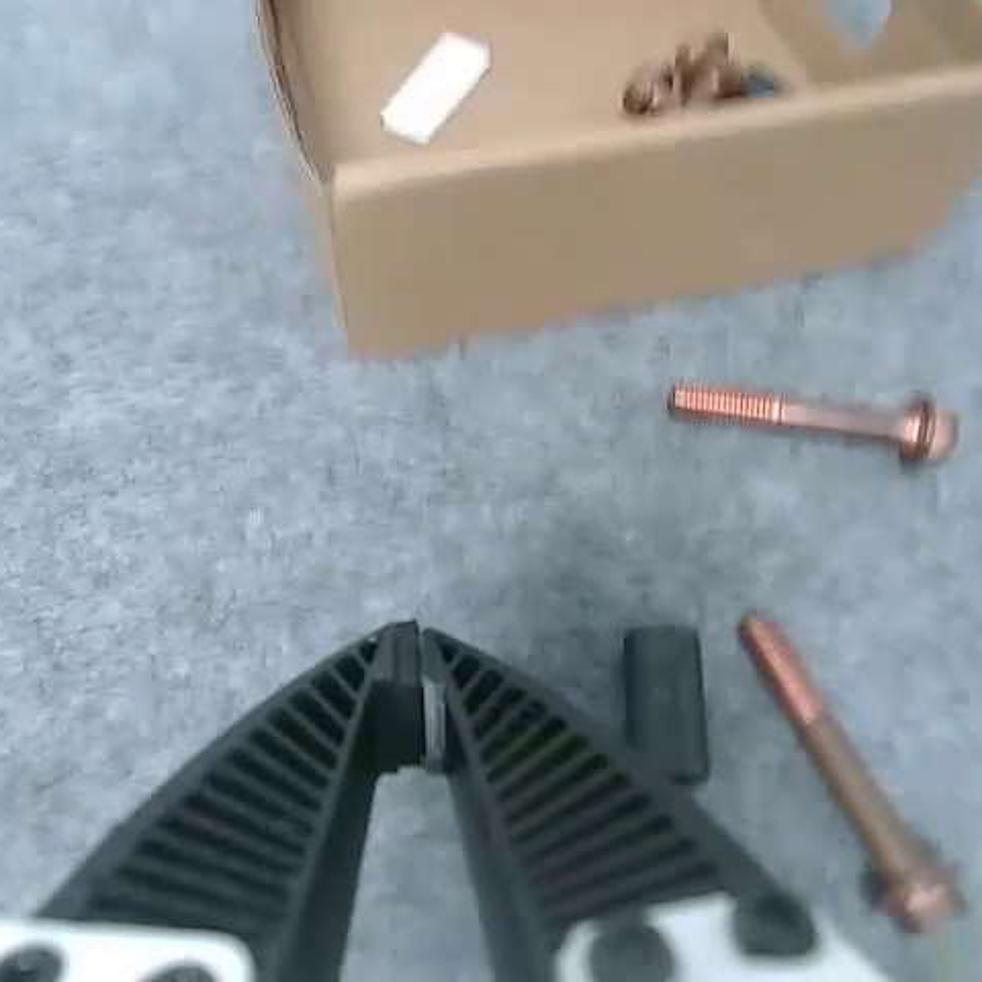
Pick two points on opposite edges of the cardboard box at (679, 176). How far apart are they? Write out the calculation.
True span ≈ 18.6 cm
Endpoints: (305, 176), (974, 176)
Apparent span = 974 − 305 = 669 px
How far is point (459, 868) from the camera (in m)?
0.20
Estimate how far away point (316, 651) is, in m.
0.22
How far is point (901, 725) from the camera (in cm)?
22.1
